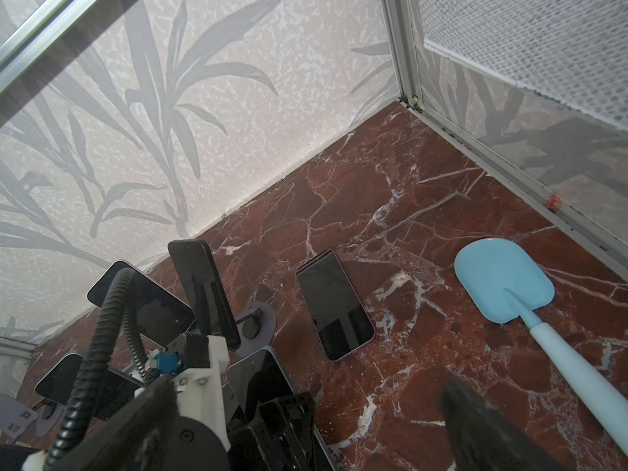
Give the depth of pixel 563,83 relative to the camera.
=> about 0.168m
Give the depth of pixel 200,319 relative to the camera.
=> about 0.363m
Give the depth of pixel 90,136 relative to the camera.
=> about 0.468m
